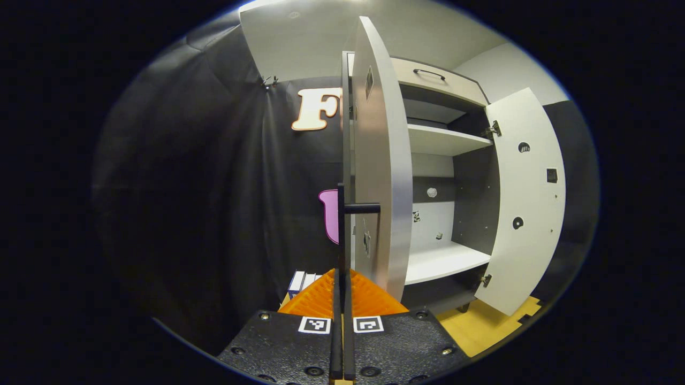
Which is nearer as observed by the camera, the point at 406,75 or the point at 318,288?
the point at 318,288

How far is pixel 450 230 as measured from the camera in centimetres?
66.5

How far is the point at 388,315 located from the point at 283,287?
925 mm

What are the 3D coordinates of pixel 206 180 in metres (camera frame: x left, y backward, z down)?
(0.398, -0.383, -0.049)

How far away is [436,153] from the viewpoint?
62.0 cm

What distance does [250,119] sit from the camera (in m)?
0.630

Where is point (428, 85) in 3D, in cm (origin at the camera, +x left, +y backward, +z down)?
(-25.4, -35.3, -36.6)

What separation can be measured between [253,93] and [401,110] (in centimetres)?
82.7

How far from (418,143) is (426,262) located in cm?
45.1

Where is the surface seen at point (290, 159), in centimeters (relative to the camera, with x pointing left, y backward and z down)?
(24.4, -77.0, -19.2)

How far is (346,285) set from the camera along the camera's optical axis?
0.108m

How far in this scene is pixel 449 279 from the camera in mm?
600

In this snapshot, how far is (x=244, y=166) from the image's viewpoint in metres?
0.628

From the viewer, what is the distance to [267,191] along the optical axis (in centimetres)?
76.0

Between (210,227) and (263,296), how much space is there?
1.552ft

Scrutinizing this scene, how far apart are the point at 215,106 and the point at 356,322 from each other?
0.621 m

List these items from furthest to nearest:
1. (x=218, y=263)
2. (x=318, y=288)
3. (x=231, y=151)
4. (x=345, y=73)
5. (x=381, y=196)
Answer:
(x=231, y=151) → (x=218, y=263) → (x=345, y=73) → (x=381, y=196) → (x=318, y=288)

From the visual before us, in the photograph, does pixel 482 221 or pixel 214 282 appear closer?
pixel 214 282

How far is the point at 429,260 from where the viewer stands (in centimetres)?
49.3

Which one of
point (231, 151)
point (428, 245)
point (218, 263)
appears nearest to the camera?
point (218, 263)

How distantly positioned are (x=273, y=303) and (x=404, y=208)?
91.1 cm

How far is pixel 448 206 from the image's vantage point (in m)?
0.655

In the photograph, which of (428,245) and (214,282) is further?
(428,245)
